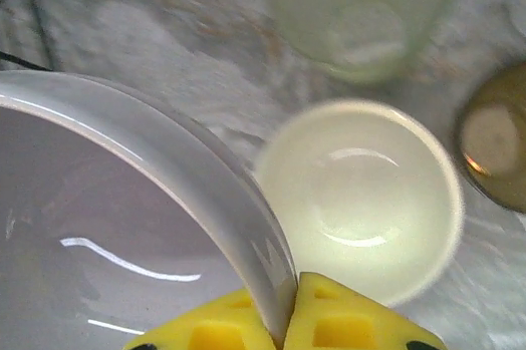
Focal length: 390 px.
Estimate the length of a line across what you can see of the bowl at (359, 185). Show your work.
Actual span ≈ 11.8 cm
Edges: (325, 105), (411, 297)
Span in the image = √((411 − 325)² + (297 − 105)²) = 210 px
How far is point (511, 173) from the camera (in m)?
0.24
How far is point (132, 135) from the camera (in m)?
0.06
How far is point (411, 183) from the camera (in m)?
0.26
